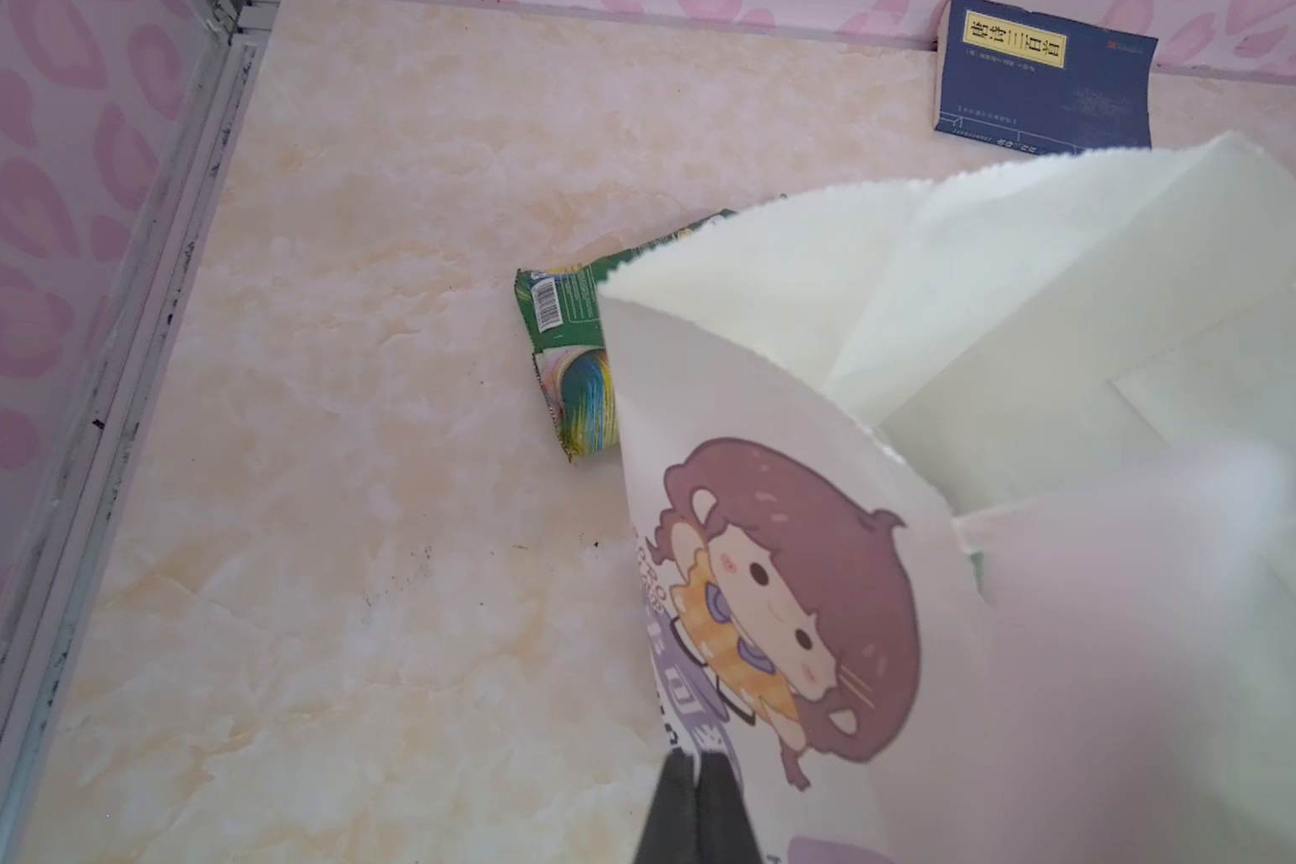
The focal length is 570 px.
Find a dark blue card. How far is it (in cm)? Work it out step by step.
Position in the image: (1043, 79)
Edge pixels: (940, 60), (1146, 108)
Span in the image = sqrt((1146 - 940)^2 + (108 - 60)^2) = 212 px
Physical span: about 18.5 cm
Distance from the camera = focal length * physical span / span in the image = 570 * 18.5 / 212 = 49.7 cm
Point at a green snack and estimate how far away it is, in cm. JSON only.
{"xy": [553, 294], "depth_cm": 36.5}
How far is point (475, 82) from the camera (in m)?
0.442
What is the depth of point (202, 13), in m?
0.468
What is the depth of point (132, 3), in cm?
41.3
